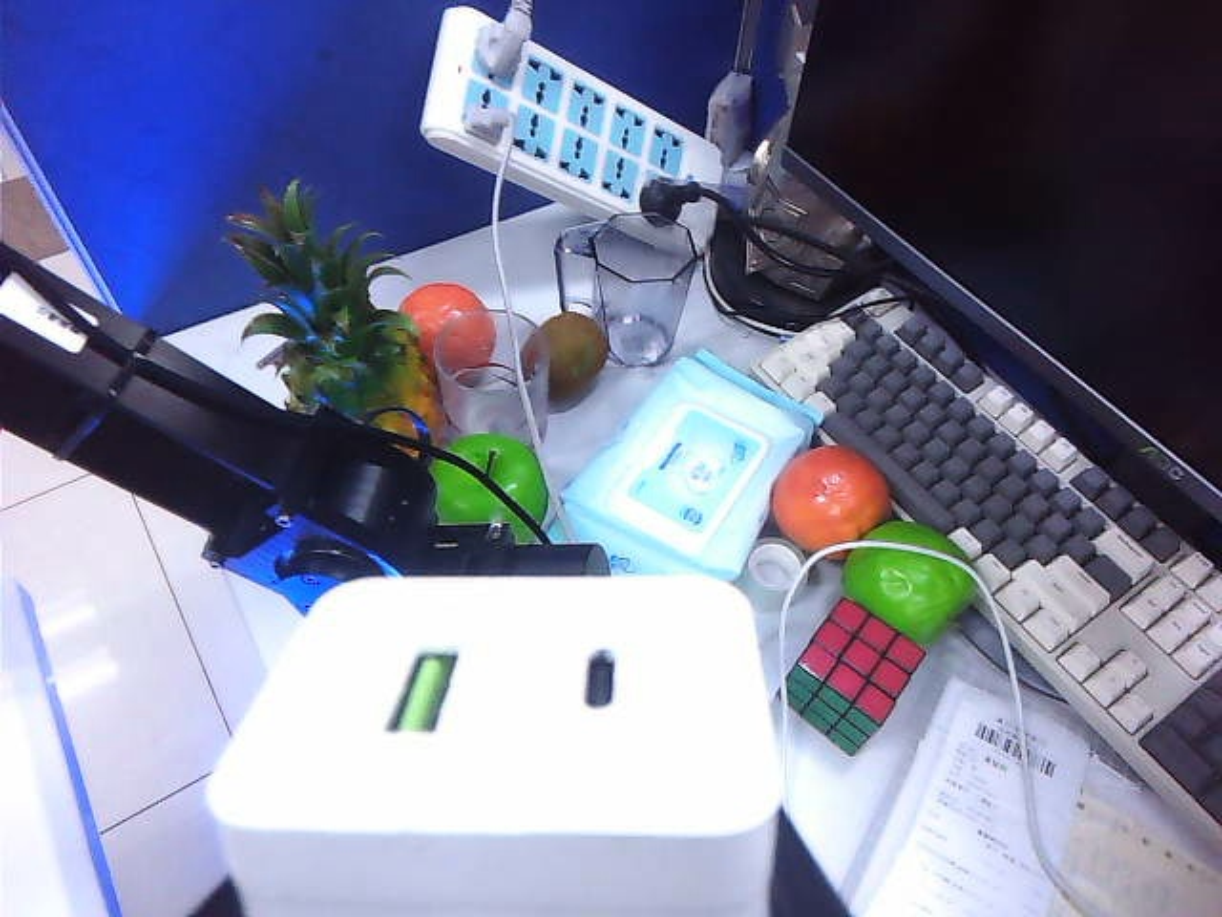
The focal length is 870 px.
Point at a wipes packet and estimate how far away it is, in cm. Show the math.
Location: (669, 469)
Opposite edges: (616, 436), (765, 518)
Apparent span = √((765 − 616)² + (518 − 436)²) = 170 px
Real span ≈ 12.2 cm
Distance = focal length × real span / apparent span = 870 × 12.2 / 170 = 62.4 cm
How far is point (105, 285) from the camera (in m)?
0.650
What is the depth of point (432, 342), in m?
0.634
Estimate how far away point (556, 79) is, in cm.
67.2
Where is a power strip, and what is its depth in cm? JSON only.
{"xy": [575, 115], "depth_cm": 68.6}
